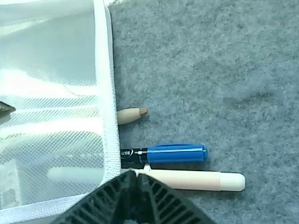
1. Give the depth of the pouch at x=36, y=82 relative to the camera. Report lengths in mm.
278 millimeters
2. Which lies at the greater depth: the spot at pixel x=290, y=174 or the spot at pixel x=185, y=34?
The spot at pixel x=185, y=34
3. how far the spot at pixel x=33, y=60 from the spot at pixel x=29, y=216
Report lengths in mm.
163 millimeters
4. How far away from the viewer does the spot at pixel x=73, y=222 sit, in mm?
96 millimeters
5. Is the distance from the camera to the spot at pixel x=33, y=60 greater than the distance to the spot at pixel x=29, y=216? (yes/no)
Yes
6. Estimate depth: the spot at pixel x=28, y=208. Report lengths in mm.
182 millimeters
